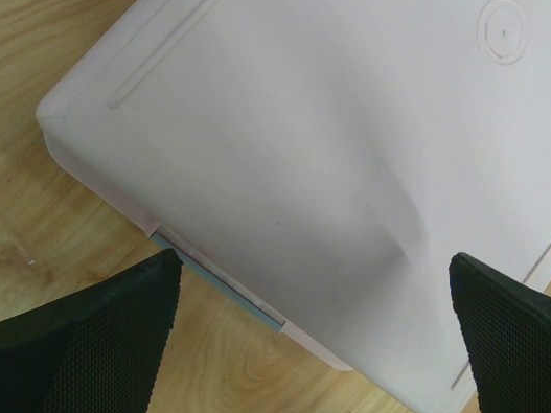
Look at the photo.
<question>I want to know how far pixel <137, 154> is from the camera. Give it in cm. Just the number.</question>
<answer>14</answer>
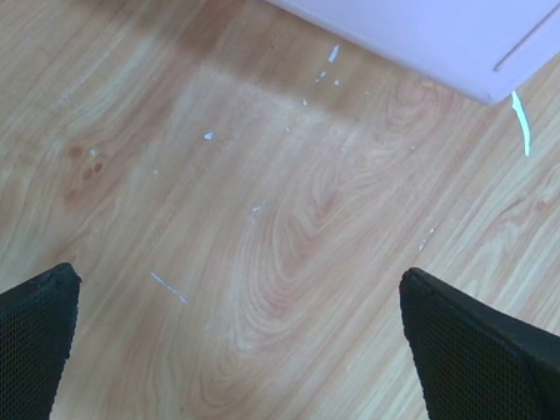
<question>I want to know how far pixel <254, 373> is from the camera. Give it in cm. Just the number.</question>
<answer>26</answer>
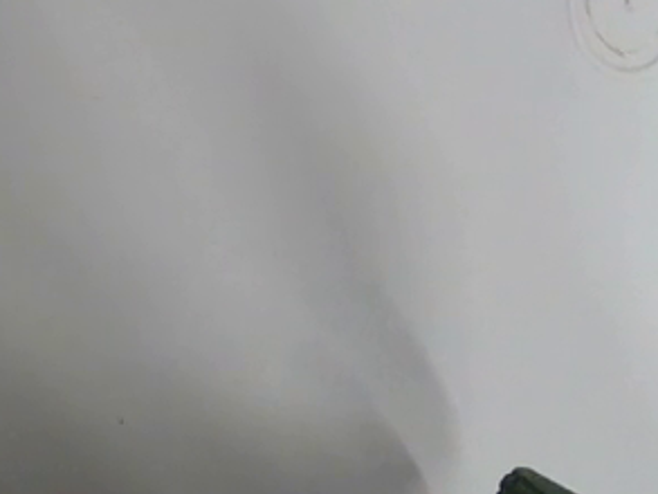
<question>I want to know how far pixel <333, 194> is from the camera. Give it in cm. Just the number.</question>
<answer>16</answer>
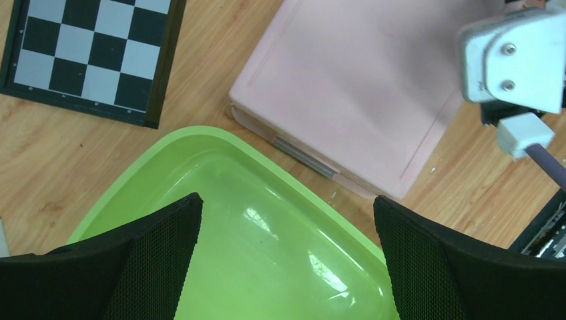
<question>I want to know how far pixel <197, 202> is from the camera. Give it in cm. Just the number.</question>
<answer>14</answer>
